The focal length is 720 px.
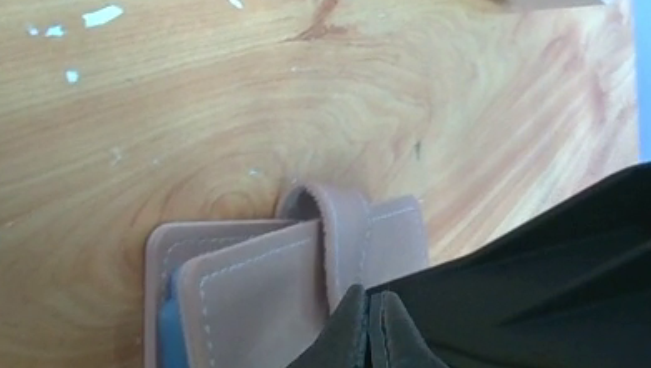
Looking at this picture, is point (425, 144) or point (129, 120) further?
point (425, 144)

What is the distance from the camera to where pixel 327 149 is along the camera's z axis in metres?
0.194

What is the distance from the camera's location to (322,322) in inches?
6.53

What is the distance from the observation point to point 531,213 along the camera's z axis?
14.00 inches

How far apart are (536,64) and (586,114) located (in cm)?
11.6

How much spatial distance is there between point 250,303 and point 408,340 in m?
0.040

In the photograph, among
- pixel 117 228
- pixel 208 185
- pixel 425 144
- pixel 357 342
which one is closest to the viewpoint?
pixel 357 342

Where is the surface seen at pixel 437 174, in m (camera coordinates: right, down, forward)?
(0.040, -0.003, 0.255)

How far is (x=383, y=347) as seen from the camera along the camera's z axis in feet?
0.360

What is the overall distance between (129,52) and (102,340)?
5.3 cm

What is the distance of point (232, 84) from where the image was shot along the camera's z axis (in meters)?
0.162

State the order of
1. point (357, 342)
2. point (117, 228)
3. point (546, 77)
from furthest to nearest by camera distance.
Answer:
point (546, 77) → point (117, 228) → point (357, 342)

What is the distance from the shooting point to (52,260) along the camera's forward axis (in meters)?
0.122

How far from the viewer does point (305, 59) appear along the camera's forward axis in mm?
186

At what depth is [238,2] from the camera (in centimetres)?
16.4

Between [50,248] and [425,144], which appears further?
[425,144]

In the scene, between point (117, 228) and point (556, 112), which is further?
point (556, 112)

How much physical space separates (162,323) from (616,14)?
1.682 feet

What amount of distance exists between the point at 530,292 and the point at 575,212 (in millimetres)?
22

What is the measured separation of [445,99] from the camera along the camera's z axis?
0.263 metres

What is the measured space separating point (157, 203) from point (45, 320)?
3.2 centimetres

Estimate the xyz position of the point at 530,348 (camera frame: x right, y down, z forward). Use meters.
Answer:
(0.041, 0.033, 0.141)

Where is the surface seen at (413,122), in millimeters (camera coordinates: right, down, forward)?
(30, -20, 241)
